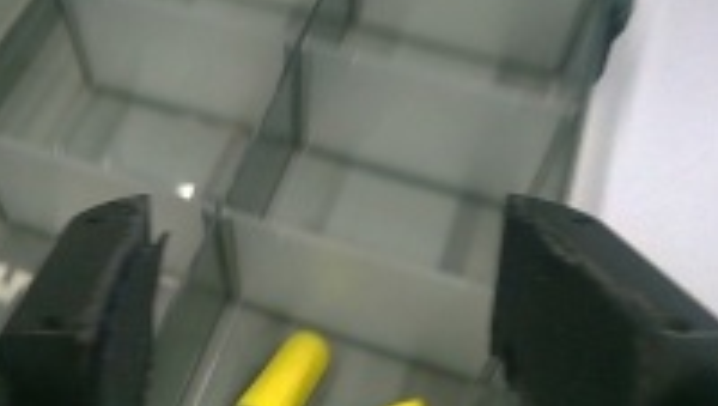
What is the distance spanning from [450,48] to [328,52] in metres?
0.07

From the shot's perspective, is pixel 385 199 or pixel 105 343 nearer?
pixel 105 343

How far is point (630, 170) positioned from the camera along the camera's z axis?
0.728ft

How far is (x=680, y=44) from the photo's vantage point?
9.73 inches

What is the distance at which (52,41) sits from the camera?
0.19 metres

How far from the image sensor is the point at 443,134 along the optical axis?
0.19m

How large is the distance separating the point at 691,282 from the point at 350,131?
0.09 metres

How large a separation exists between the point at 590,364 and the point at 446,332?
85 mm

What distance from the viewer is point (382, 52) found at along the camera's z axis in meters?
0.24

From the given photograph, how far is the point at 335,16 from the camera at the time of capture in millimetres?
218

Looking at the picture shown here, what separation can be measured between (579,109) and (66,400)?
135 mm

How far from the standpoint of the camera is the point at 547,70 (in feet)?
0.77

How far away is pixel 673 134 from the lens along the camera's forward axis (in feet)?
0.75

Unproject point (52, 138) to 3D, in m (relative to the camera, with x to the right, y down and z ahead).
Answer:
(-0.086, -0.018, 0.210)

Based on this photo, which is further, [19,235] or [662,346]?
[19,235]

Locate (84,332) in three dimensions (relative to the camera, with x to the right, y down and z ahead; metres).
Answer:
(-0.025, 0.012, 0.069)

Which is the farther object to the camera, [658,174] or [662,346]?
[658,174]

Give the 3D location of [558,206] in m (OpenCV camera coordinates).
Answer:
(0.024, 0.000, 0.101)

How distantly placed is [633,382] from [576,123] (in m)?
0.10

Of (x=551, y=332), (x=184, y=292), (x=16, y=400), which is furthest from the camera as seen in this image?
(x=184, y=292)

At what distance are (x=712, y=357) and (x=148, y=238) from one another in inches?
2.42

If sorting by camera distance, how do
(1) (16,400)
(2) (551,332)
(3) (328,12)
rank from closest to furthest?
1. (1) (16,400)
2. (2) (551,332)
3. (3) (328,12)

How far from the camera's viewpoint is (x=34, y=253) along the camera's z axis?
0.621ft
